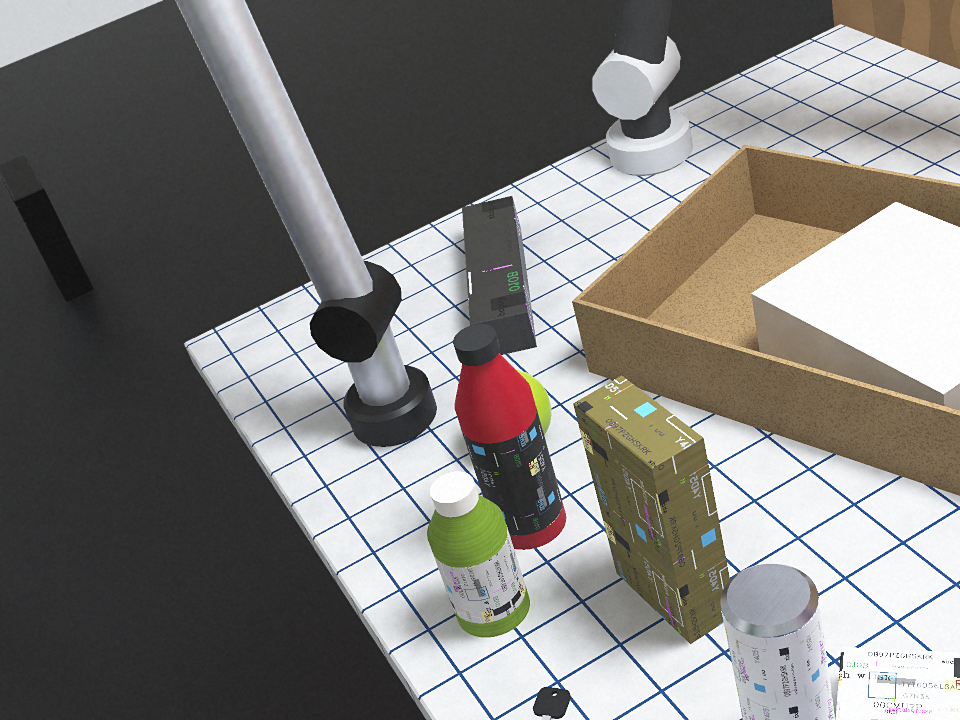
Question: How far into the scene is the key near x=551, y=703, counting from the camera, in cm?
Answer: 88.3 cm

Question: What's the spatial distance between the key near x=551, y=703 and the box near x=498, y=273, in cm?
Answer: 46.5 cm

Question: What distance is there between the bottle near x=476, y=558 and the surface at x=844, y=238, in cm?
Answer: 43.2 cm

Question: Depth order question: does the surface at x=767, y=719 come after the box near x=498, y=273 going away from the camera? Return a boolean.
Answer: False

